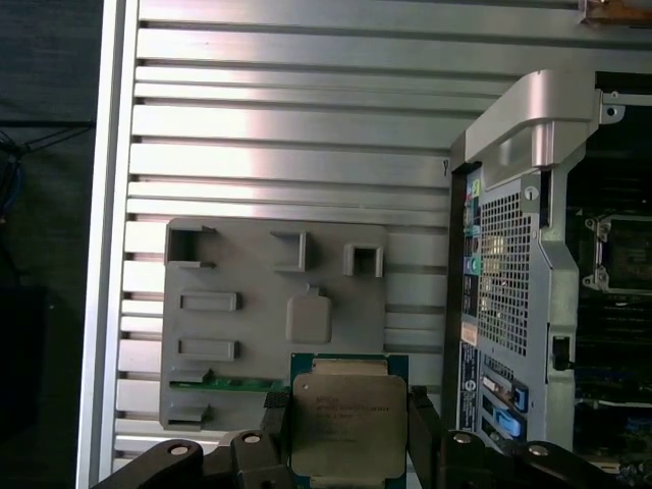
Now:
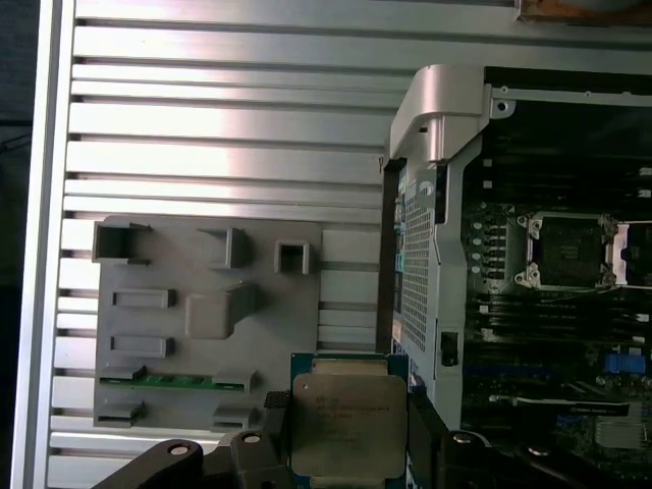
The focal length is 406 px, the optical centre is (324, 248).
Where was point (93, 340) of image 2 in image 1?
[158, 343]
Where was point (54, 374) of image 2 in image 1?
[118, 377]
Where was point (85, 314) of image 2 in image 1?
[149, 317]
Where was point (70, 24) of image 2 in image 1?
[134, 26]
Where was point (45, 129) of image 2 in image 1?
[109, 131]
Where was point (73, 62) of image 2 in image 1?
[137, 64]
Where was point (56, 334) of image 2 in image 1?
[120, 337]
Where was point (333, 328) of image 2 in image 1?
[399, 331]
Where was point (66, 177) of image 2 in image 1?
[130, 180]
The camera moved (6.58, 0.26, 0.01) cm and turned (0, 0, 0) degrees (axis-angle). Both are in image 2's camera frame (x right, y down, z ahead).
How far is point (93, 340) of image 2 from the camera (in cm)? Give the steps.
In image 1: (158, 343)
Lens distortion: small
With the camera's turn undone = (158, 343) rotated by (0, 0, 0) degrees = (158, 343)
Disparity in x = 158 - 93 = 65 px
Pixels from centre = 158 - 324 = -166 px
Depth = (focal length · move right - pixels from centre · move ahead) / disparity = (406 · 6.58 - (-166) · 0.01) / 65 = (2671.48 - (-1.66)) / 65 = 2673.14 / 65 = 41.1 cm
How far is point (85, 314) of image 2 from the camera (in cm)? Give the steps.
In image 1: (149, 317)
Lens distortion: small
With the camera's turn undone = (149, 317) rotated by (0, 0, 0) degrees = (149, 317)
Disparity in x = 149 - 85 = 64 px
Pixels from centre = 149 - 324 = -175 px
Depth = (focal length · move right - pixels from centre · move ahead) / disparity = (406 · 6.58 - (-175) · 0.01) / 64 = (2671.48 - (-1.75)) / 64 = 2673.23 / 64 = 41.8 cm
